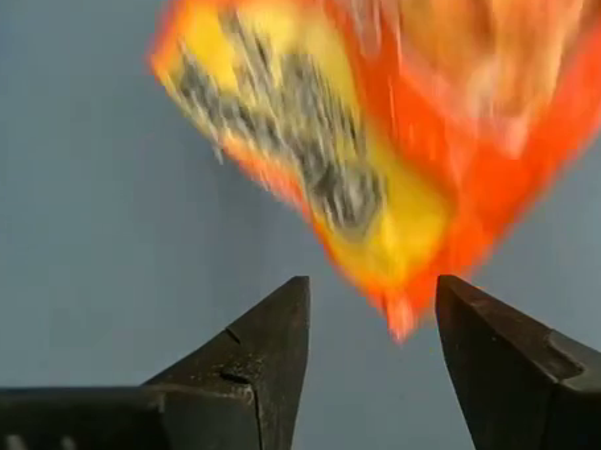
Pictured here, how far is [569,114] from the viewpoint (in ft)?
0.329

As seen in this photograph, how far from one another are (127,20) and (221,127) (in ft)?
0.444

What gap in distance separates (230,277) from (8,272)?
0.319 ft

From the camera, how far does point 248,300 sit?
18.0 centimetres

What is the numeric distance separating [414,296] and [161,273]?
0.368ft

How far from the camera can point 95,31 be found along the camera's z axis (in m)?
0.213

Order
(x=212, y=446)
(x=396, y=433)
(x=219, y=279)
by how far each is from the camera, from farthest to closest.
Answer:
(x=219, y=279) > (x=396, y=433) > (x=212, y=446)

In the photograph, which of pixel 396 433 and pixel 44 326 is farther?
pixel 44 326

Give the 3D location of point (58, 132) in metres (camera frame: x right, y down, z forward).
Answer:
(-0.109, -0.042, 0.206)

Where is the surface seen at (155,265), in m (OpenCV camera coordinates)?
(-0.061, 0.017, 0.188)

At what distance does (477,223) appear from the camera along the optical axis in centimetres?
11.1

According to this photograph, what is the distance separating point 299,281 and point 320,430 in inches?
3.67

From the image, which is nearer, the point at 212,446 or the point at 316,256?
the point at 212,446

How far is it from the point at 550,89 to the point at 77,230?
0.614ft

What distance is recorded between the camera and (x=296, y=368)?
9.0 cm

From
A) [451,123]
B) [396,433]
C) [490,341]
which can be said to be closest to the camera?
[490,341]

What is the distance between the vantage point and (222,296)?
0.596 feet

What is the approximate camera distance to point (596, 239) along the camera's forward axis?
0.165 metres

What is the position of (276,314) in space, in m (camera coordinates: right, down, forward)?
(-0.004, 0.017, 0.084)

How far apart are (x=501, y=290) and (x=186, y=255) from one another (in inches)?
5.13

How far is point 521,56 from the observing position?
0.314 ft

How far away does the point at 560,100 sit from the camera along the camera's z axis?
9.9 cm

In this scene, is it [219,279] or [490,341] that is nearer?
[490,341]
